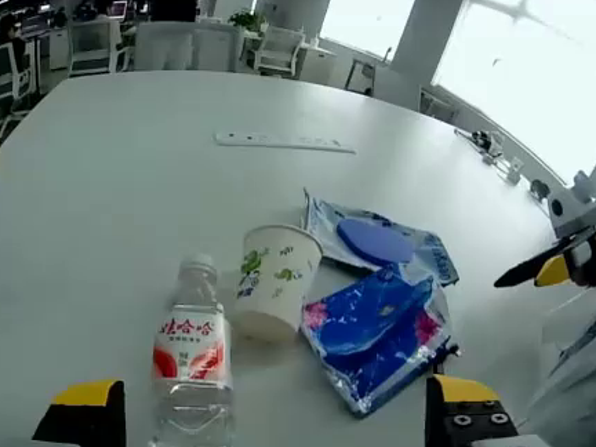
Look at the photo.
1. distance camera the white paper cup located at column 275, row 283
About 20.8 cm
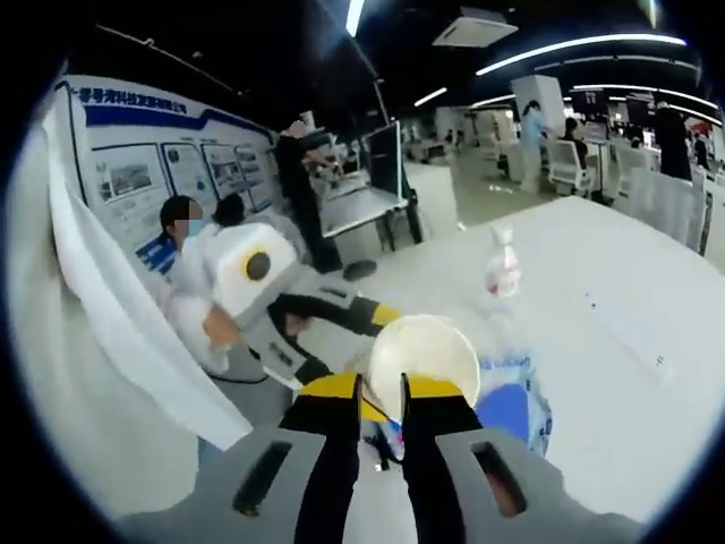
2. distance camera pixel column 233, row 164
About 288.6 cm
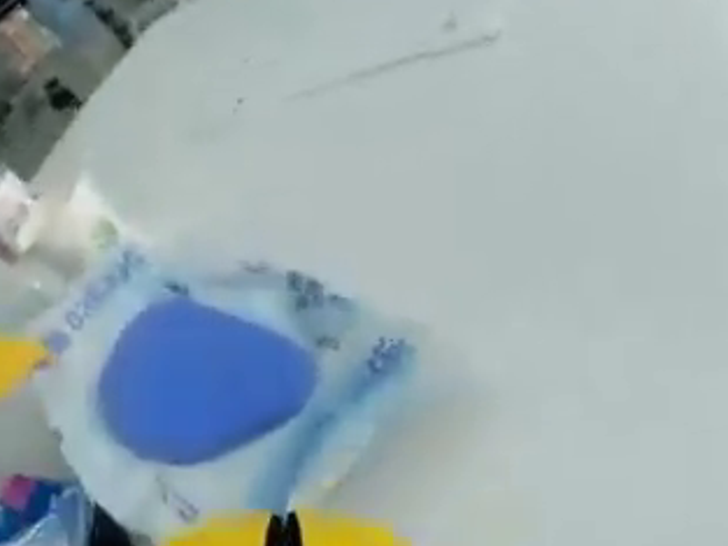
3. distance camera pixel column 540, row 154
About 22.8 cm
